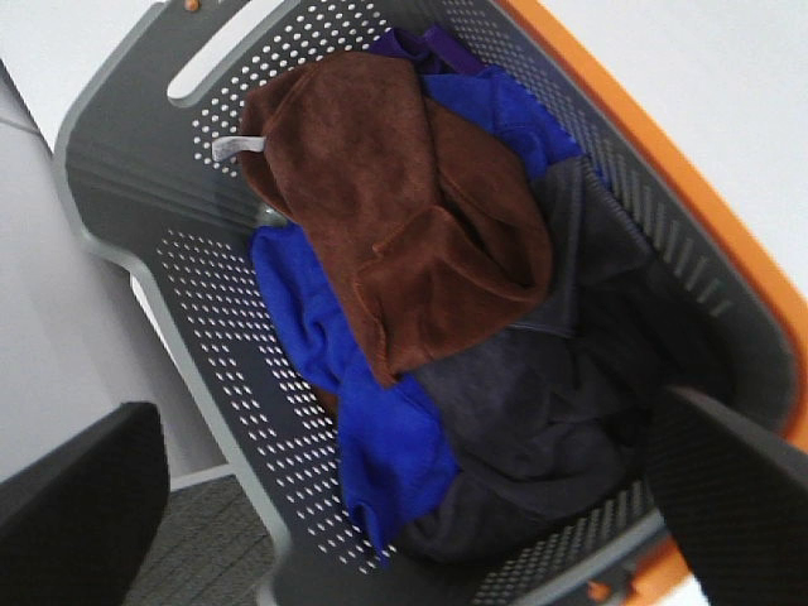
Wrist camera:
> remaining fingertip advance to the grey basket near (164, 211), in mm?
332 mm.
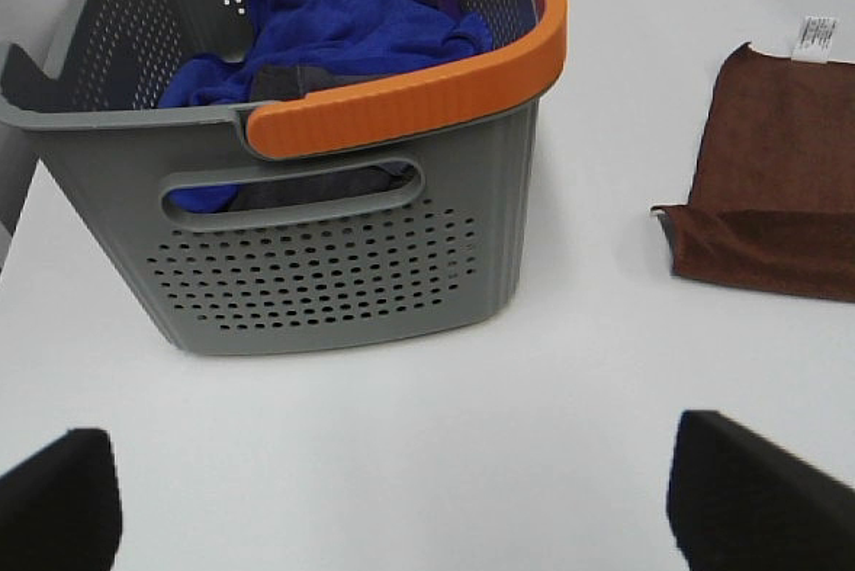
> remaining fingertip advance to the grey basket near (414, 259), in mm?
256 mm.
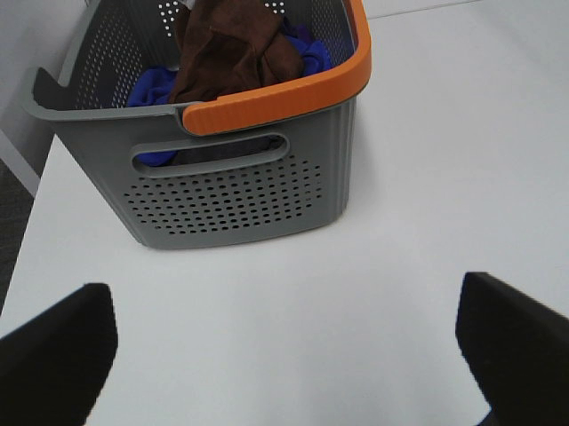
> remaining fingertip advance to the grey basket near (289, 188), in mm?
258 mm.
